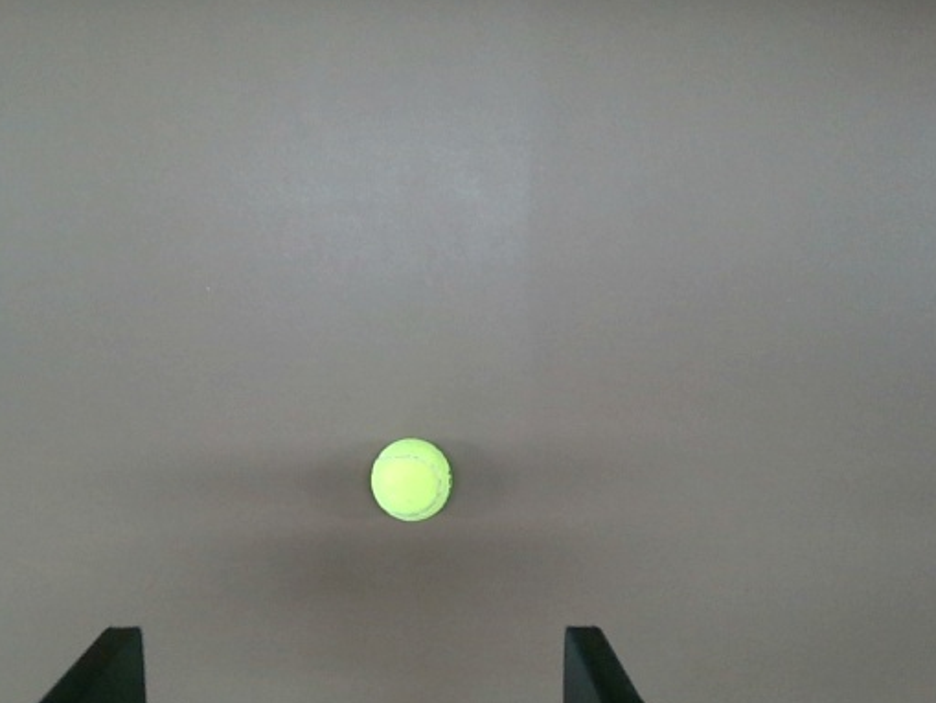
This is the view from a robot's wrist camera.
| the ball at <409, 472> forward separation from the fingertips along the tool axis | 0.39 m |
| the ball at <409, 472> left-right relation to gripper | Right |
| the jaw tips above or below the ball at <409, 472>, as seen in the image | Below |
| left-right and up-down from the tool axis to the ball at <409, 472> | 0.02 m right, 0.05 m down |
